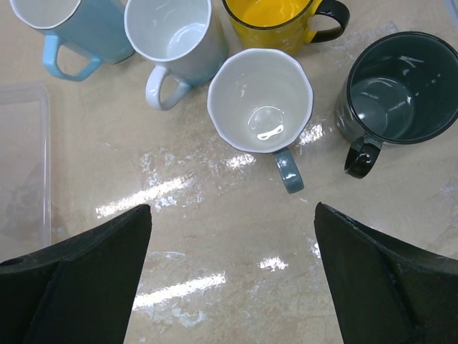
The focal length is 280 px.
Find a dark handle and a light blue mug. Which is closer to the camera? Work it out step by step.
Dark handle: at (363, 153), depth ~ 23.7 cm
Light blue mug: at (88, 26), depth ~ 27.3 cm
Compare the depths: 23.7 < 27.3
Answer: dark handle
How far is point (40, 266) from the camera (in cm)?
6.8
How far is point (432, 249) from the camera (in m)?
0.296
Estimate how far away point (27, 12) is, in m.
0.266
